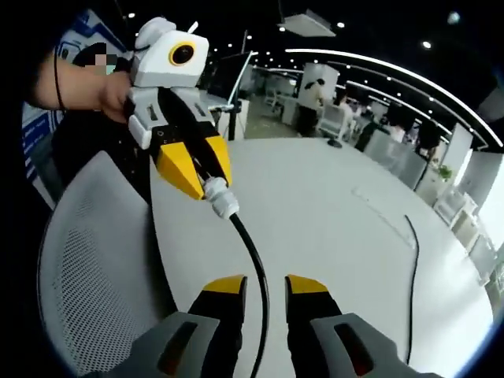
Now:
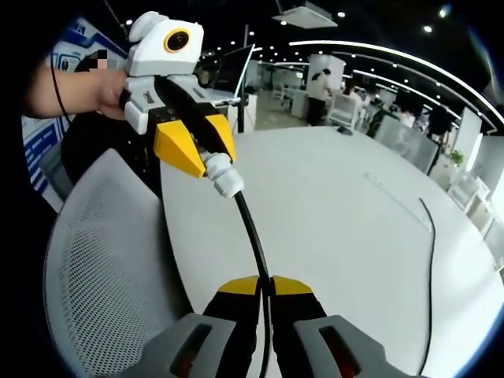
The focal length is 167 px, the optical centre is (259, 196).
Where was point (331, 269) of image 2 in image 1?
hidden
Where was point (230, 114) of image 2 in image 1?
[222, 120]
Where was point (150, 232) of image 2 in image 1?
[139, 238]
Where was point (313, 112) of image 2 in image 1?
[304, 120]
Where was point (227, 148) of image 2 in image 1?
[224, 172]
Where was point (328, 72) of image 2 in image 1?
[322, 82]
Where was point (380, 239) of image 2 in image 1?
[363, 253]
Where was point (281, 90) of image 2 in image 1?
[273, 97]
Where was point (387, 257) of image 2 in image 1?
[369, 270]
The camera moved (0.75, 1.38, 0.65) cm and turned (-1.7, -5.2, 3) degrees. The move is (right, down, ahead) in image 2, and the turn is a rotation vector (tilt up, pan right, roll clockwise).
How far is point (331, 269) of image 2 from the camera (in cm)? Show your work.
Match in image 1: hidden, so can't triangulate
Estimated depth ~ 23.1 cm
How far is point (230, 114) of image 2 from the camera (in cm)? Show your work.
Match in image 1: (222, 120)
Lens distortion: too large to triangulate
Estimated depth ~ 178.0 cm
